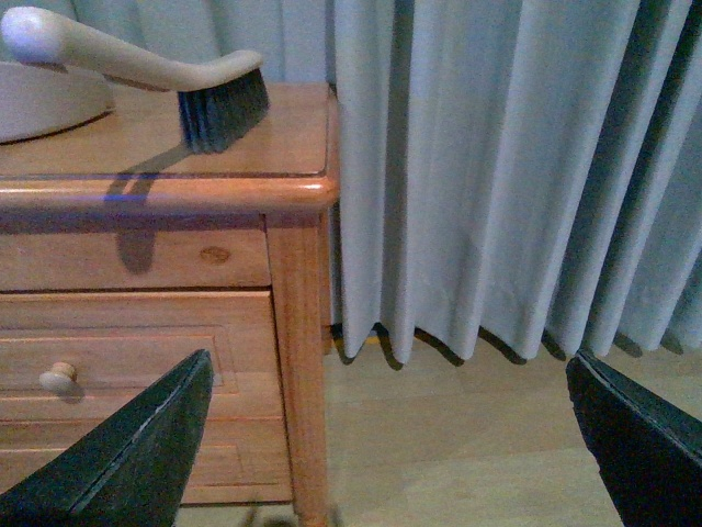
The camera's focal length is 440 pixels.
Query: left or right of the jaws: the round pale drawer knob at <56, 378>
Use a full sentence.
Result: Relative to the end effector, the round pale drawer knob at <56, 378> falls on the left.
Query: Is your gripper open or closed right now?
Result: My gripper is open.
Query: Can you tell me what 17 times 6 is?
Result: 17 times 6 is 102.
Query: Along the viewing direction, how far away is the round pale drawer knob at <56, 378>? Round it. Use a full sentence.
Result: As far as I can tell, the round pale drawer knob at <56, 378> is 38 cm from the camera.
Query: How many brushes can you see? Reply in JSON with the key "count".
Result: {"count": 1}
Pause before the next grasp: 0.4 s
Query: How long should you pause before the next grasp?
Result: 0.4 s
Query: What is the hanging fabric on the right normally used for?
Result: Covering a window or blocking light
